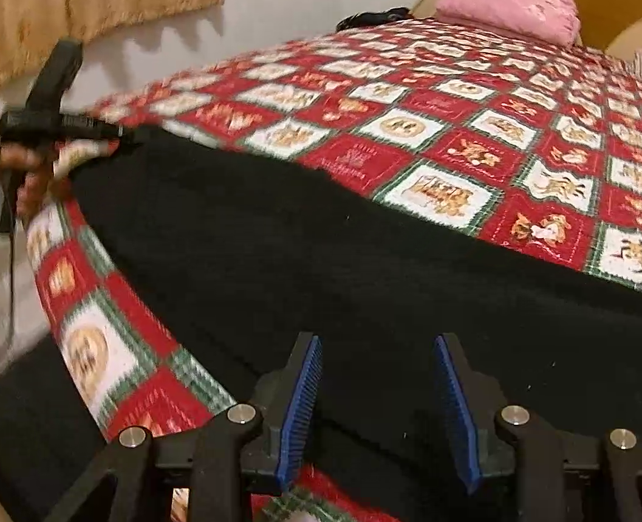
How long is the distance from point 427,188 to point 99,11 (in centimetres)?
138.7

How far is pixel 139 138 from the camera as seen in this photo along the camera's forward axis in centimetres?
35.8

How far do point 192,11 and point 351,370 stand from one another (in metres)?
1.709

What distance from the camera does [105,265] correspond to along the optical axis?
10.15 inches

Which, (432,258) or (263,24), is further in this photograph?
(263,24)

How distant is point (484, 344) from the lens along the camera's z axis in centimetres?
16.5

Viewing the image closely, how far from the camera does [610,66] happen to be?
87.6cm

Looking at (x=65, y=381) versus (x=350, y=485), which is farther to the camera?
(x=65, y=381)

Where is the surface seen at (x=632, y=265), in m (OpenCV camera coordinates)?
(0.219, 0.006, 0.198)

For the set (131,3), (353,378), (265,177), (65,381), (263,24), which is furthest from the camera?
(263,24)

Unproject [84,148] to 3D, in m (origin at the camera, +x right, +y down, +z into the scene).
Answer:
(-0.340, -0.150, 0.434)

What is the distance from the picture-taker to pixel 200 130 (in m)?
0.432

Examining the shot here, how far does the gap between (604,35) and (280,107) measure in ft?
5.300

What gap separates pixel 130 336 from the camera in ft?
0.685

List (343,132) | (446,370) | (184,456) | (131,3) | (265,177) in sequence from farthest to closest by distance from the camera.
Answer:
(131,3) > (343,132) > (265,177) > (446,370) > (184,456)

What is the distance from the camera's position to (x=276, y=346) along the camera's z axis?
0.190 meters

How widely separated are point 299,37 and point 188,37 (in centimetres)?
69.8

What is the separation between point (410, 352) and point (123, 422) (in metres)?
0.157

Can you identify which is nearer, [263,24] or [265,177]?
[265,177]

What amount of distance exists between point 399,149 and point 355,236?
0.564 ft

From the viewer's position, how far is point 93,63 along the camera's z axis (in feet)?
3.639

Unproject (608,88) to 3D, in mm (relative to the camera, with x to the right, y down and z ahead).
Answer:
(682, -419, 634)

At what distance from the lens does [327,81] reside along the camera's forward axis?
21.81 inches
